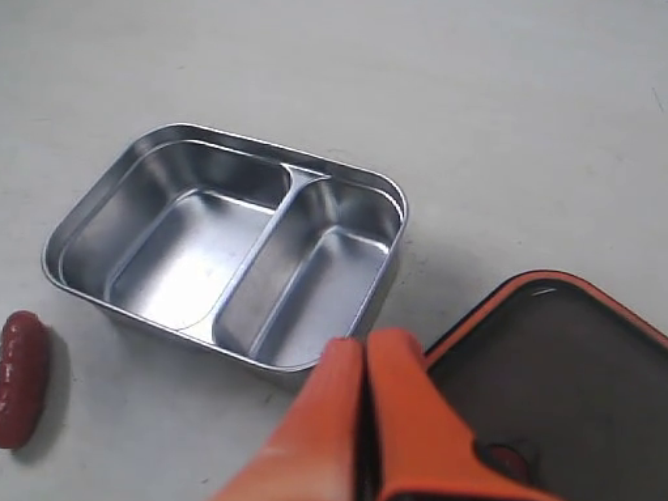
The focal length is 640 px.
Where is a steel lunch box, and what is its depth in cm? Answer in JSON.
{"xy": [228, 245], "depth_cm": 47.2}
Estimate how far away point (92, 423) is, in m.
0.402
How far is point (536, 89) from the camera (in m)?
0.538
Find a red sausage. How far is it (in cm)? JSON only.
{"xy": [18, 377], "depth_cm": 40.2}
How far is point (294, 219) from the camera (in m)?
0.436
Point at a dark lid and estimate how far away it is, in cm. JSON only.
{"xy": [587, 402], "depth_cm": 36.8}
